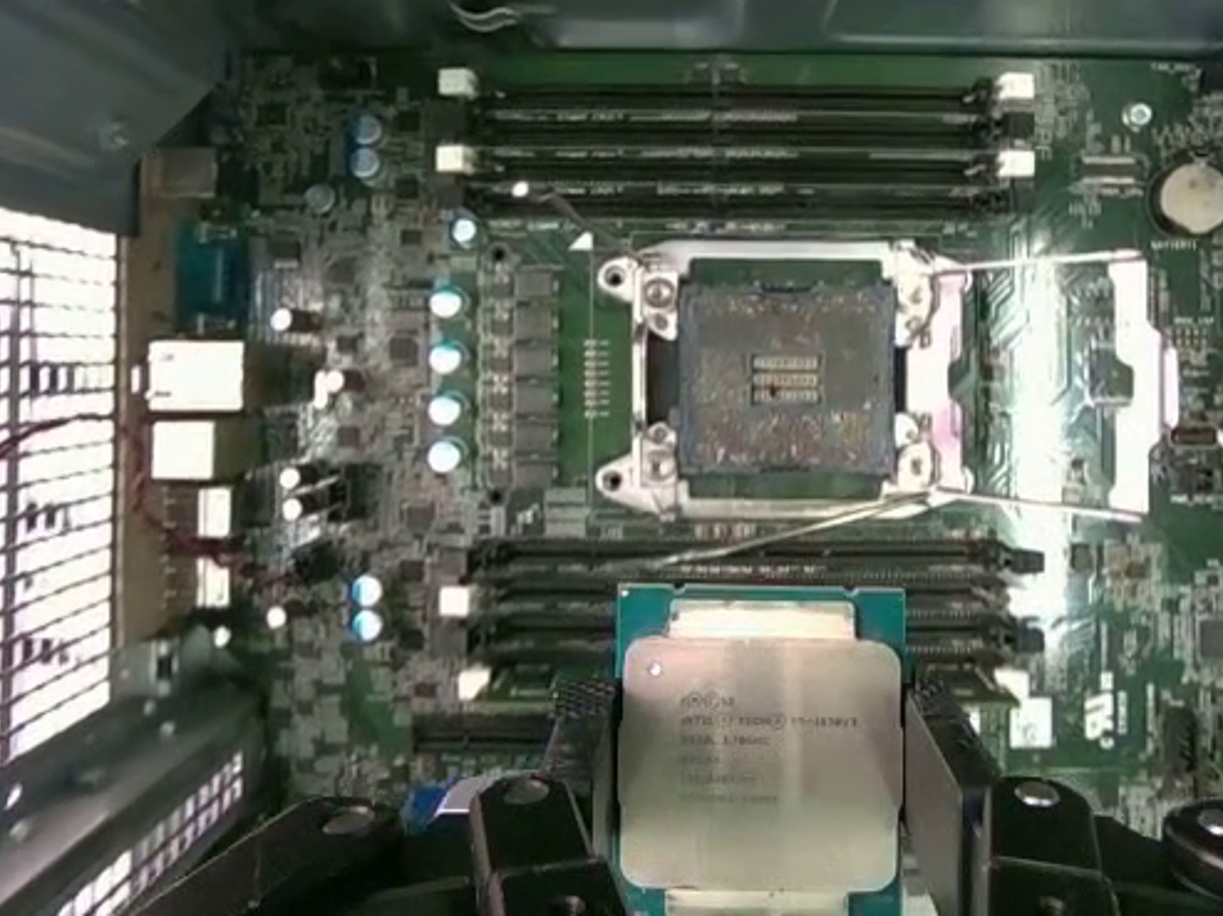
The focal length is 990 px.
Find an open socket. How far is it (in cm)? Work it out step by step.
Location: (780, 376)
Endpoints: (633, 381), (948, 381)
Size in pixels = 948 - 633 = 315 px
Real size ≈ 8.5 cm
Depth = focal length × real size / size in pixels = 990 × 8.5 / 315 = 26.7 cm
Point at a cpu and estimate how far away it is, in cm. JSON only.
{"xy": [755, 753], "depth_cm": 15.0}
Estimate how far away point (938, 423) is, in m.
0.26
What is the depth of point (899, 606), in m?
0.16
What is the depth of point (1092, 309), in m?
0.27
